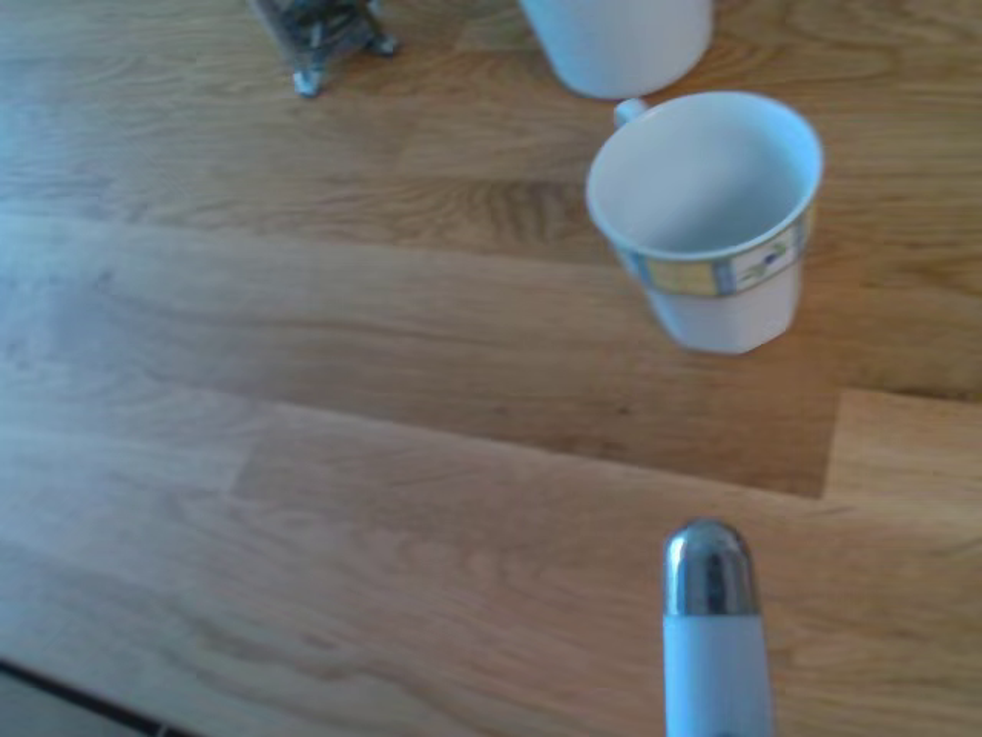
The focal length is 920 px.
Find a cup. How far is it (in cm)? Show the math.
Position in the image: (715, 214)
Endpoints: (674, 339), (720, 91)
Size in the image = sqrt((720 - 674)^2 + (339 - 91)^2) = 252 px
Actual size ≈ 9.9 cm
Depth = focal length * actual size / size in the image = 920 * 9.9 / 252 = 36.1 cm
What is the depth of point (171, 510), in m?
0.418
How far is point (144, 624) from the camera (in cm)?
38.8
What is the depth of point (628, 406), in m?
0.381
